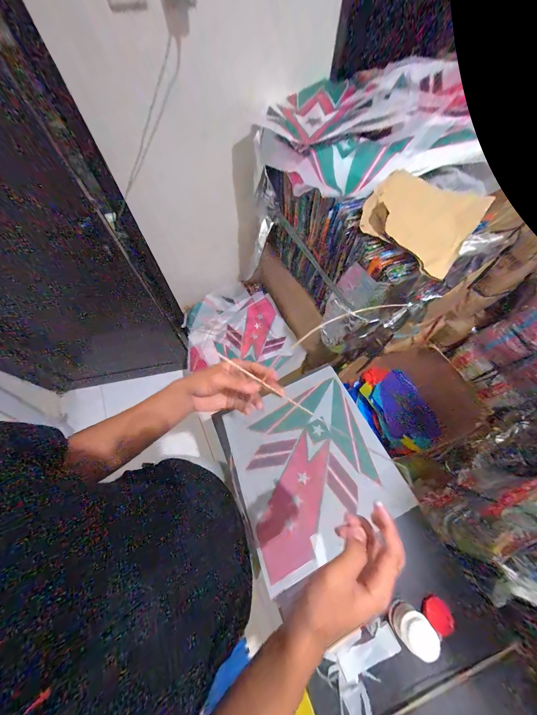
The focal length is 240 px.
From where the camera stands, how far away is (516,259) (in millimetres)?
1037

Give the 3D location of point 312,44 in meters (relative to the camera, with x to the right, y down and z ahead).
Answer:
(0.179, -1.270, 0.958)

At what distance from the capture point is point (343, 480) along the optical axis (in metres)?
0.598

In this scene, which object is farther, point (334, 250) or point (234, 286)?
point (234, 286)

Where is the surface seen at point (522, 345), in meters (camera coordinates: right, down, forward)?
(1.171, -0.054, 1.089)

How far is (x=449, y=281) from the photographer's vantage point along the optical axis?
2.096 feet

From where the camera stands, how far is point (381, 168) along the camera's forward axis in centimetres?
59.2

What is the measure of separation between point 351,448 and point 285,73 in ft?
4.866

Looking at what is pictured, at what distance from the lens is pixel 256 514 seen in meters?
0.582

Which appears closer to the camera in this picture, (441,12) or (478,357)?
(441,12)

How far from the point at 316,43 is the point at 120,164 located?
96.4 centimetres

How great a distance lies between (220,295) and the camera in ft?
3.929

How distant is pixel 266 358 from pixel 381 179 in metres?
0.725

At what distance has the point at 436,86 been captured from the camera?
646mm

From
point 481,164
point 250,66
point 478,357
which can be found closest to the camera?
point 481,164

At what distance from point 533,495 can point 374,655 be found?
62.8cm

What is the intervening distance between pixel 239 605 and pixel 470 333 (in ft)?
5.164

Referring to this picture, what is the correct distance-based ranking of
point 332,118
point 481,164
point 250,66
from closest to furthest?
point 481,164
point 332,118
point 250,66

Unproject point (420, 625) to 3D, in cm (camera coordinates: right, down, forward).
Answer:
(28.1, 49.5, 43.7)

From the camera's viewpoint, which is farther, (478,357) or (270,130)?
(478,357)

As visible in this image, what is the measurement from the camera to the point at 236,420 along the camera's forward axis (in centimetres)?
67.7

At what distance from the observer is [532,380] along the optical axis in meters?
1.096

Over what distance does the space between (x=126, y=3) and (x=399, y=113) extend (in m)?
0.668
